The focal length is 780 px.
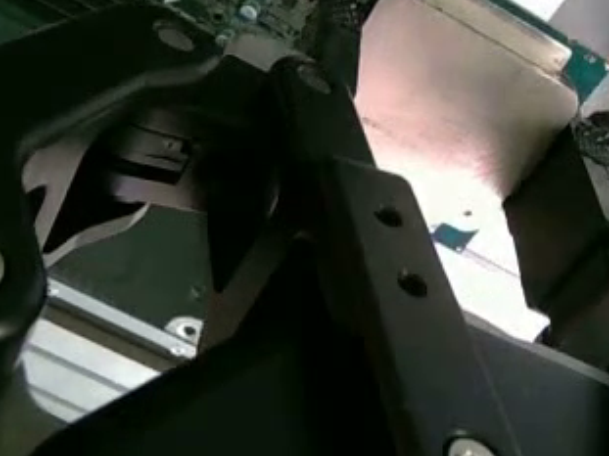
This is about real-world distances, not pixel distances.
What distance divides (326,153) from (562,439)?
42mm

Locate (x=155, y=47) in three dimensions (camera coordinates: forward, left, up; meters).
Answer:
(0.103, 0.019, 0.024)

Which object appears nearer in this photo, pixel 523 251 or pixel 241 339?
pixel 241 339

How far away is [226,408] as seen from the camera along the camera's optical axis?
0.069 metres

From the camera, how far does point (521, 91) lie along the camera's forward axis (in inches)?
5.35

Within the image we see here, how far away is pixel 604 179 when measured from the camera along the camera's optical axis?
13.2 cm

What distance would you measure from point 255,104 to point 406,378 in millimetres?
53

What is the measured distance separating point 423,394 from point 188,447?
0.064 feet

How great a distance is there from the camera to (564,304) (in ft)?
0.409

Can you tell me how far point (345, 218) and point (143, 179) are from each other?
0.115 ft

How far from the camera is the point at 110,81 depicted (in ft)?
0.310

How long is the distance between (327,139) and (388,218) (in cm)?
1.5

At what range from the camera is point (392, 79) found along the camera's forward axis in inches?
5.43

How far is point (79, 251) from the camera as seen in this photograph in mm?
308

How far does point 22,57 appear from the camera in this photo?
0.299 feet

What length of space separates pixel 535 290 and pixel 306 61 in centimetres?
5.7

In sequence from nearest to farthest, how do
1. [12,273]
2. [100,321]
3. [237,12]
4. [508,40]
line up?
1. [12,273]
2. [508,40]
3. [100,321]
4. [237,12]

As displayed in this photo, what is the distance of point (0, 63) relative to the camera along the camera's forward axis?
8.9cm

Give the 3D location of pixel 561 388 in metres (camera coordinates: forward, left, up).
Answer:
(0.085, -0.028, -0.018)

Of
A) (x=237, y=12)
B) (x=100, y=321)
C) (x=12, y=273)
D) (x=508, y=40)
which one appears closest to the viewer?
(x=12, y=273)

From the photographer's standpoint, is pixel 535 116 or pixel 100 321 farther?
pixel 100 321

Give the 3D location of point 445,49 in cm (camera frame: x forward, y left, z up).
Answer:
(13.3, -2.5, 3.1)

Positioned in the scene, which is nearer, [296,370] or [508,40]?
[296,370]
